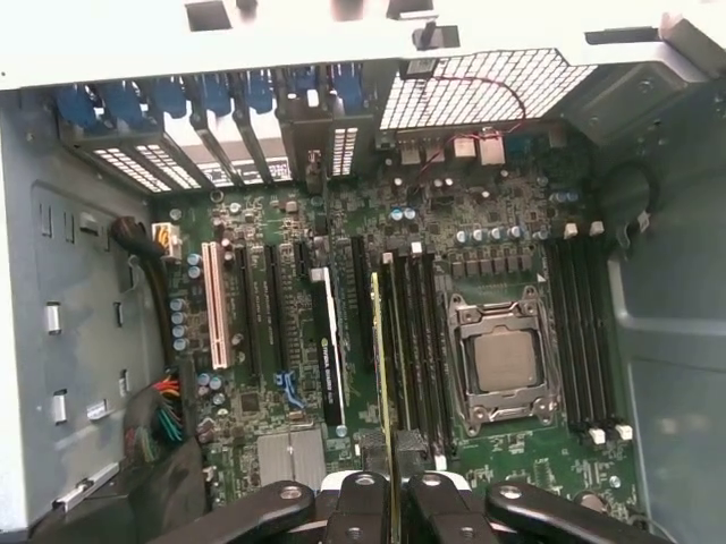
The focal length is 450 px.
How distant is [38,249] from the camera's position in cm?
18.7

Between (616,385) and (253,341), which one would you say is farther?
(616,385)

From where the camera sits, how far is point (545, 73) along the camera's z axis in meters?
0.236

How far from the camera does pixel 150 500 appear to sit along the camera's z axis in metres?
0.211

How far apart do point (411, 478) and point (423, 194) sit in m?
0.245

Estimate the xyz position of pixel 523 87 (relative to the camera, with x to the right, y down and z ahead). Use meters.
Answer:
(0.091, -0.108, 0.251)

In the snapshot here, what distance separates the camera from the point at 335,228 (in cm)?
32.6

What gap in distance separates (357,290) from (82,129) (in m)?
0.187

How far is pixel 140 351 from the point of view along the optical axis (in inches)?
10.87

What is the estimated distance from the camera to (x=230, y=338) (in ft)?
1.028

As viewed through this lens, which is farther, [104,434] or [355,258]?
[355,258]

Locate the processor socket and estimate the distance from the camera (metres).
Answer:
(505, 362), 0.321 metres

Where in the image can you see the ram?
(382, 374)

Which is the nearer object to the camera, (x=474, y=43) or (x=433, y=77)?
(x=474, y=43)

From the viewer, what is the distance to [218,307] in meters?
0.301

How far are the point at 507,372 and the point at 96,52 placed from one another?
0.298 m

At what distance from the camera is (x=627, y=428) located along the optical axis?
0.314 meters

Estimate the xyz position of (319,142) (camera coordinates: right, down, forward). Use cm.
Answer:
(-2.3, -7.5, 24.6)

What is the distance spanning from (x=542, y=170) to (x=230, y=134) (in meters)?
0.233
